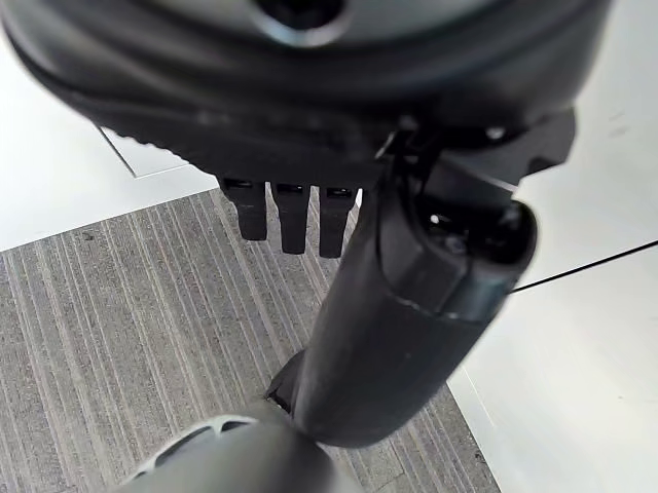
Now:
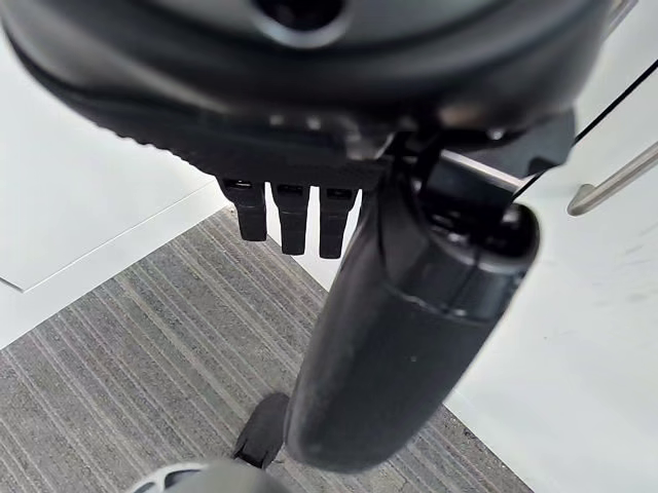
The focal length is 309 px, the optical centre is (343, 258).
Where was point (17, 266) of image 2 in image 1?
[138, 153]
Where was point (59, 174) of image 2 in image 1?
hidden
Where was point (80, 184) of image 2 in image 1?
hidden
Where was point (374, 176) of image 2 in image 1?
on the gripper
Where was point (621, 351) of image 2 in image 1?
out of view
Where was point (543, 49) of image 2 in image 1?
on the gripper
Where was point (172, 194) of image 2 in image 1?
hidden
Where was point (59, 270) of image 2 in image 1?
[168, 168]
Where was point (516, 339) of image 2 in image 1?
[592, 395]
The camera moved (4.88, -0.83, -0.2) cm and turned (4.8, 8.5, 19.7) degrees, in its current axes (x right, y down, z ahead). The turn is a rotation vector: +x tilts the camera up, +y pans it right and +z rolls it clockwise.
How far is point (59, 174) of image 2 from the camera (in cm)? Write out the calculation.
In image 1: hidden, so can't triangulate
Depth ≈ 39.1 cm
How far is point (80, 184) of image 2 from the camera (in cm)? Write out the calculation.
In image 1: hidden, so can't triangulate
Depth ≈ 42.2 cm
